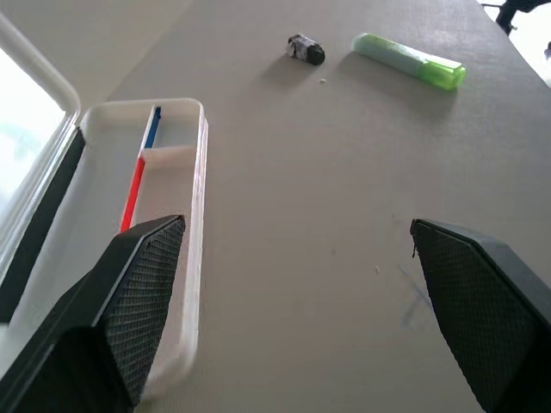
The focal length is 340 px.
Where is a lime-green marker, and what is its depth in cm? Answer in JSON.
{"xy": [444, 73], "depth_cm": 30.5}
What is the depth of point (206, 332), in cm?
16.2
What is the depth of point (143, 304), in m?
0.072
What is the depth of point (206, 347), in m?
0.157
